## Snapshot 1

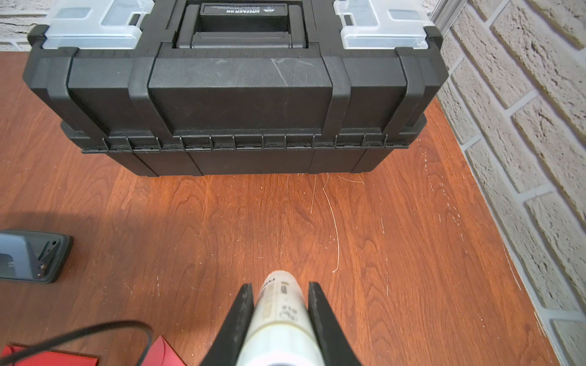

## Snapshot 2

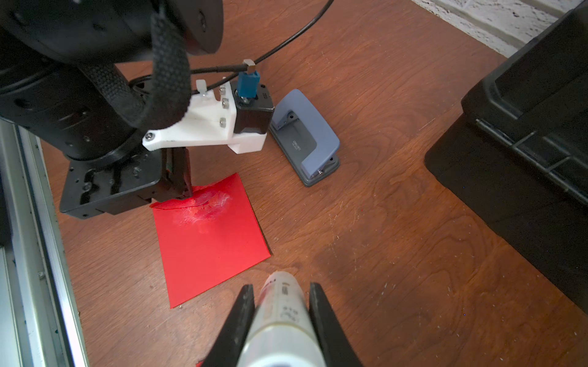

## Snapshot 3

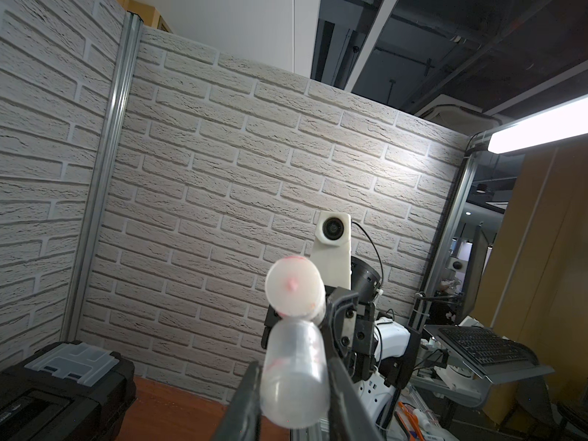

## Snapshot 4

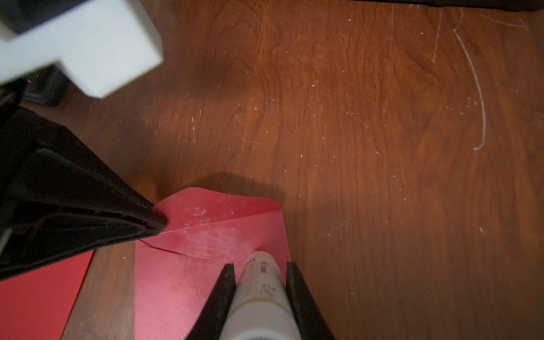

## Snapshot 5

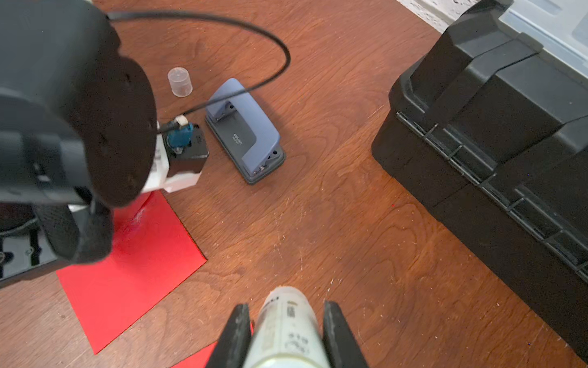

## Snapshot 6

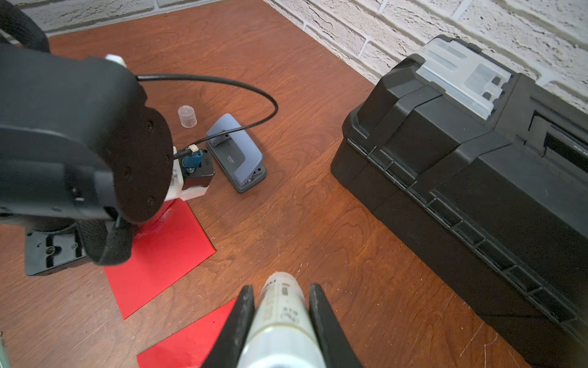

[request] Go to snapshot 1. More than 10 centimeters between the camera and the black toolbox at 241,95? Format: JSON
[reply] {"result": true}
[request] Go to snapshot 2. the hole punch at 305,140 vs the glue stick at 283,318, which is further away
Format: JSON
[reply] {"result": "hole punch"}
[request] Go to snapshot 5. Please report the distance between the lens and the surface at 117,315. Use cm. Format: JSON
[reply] {"result_cm": 24.6}
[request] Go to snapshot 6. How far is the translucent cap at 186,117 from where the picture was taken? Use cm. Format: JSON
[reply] {"result_cm": 34.1}
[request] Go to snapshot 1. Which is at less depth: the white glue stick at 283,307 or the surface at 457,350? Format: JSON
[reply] {"result": "white glue stick at 283,307"}
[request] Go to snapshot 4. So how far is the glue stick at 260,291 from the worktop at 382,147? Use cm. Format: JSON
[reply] {"result_cm": 14.7}
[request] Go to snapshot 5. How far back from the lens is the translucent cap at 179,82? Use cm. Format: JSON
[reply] {"result_cm": 33.3}
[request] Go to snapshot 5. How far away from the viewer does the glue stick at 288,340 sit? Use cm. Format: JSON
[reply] {"result_cm": 6.6}
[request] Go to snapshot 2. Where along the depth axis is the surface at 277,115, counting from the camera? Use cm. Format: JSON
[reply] {"result_cm": 27.1}
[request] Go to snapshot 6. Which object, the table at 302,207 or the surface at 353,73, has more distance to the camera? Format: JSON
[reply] {"result": "surface at 353,73"}
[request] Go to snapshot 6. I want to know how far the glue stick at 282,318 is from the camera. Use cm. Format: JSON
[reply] {"result_cm": 6.1}
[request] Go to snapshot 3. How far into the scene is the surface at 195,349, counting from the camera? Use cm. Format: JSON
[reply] {"result_cm": 75.2}
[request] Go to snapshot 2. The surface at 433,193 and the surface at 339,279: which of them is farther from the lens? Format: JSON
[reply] {"result": "surface at 433,193"}
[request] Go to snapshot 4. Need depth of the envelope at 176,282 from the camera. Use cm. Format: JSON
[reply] {"result_cm": 12.6}
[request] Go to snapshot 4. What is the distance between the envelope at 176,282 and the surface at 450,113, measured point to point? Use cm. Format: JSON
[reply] {"result_cm": 24.7}
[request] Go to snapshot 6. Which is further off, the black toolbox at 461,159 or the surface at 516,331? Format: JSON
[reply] {"result": "surface at 516,331"}
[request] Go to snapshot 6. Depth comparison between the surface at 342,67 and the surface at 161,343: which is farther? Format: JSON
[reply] {"result": "surface at 342,67"}
